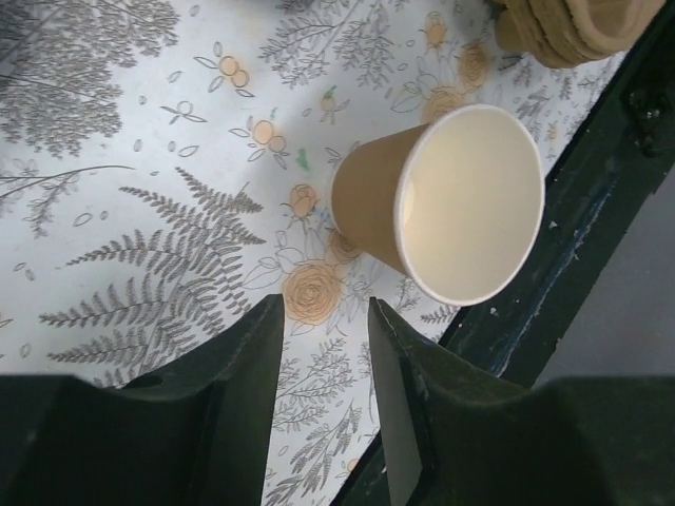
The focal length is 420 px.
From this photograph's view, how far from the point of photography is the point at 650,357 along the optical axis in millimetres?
477

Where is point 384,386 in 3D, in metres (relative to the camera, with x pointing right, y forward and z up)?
(0.014, 0.108, -0.034)

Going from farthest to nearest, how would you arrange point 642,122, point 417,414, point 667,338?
point 667,338 → point 642,122 → point 417,414

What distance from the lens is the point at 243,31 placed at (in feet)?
0.689

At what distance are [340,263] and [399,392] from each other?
0.585 feet

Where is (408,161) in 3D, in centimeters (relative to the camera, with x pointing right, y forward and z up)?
(3.1, 16.2, 3.7)

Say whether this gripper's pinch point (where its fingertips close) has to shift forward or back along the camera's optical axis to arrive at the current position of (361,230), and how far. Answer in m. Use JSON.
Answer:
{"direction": "forward", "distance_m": 0.060}

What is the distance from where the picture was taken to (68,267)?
195mm

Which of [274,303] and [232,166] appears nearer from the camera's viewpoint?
[274,303]

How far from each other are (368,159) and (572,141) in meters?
0.232

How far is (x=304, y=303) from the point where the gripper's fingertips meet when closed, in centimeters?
10.8

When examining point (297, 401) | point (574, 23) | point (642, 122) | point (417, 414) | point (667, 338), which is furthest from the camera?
point (667, 338)

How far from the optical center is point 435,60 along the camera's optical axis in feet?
0.870

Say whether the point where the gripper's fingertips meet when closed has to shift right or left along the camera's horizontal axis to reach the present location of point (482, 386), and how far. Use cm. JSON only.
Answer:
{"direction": "right", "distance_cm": 2.8}

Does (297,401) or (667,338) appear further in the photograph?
(667,338)

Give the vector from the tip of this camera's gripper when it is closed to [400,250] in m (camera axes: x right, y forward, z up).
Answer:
(0.030, 0.018, 0.021)

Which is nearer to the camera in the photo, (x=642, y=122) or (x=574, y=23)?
(x=574, y=23)

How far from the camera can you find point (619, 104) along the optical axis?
0.362 meters

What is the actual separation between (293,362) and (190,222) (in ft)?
0.351

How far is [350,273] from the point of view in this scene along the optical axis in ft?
0.875

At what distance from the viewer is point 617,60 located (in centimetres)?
34.7

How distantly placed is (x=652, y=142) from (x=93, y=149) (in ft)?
1.528

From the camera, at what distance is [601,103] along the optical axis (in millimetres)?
351

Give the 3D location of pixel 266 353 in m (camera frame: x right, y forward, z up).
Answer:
(-0.017, 0.112, -0.026)

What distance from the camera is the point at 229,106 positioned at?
0.214 m

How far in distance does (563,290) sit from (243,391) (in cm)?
37.0
